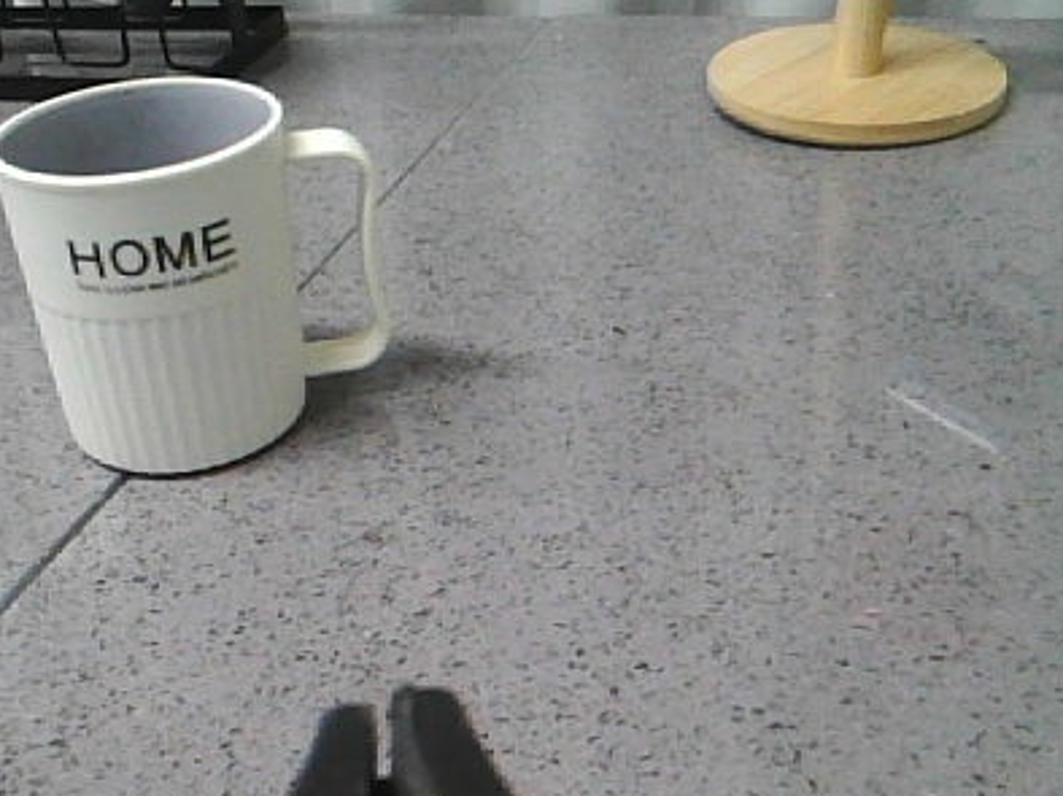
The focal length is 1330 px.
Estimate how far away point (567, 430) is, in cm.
39.7
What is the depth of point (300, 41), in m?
0.76
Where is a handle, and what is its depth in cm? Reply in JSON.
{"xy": [360, 349], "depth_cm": 41.9}
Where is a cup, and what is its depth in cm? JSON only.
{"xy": [144, 192], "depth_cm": 34.2}
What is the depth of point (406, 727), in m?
0.11
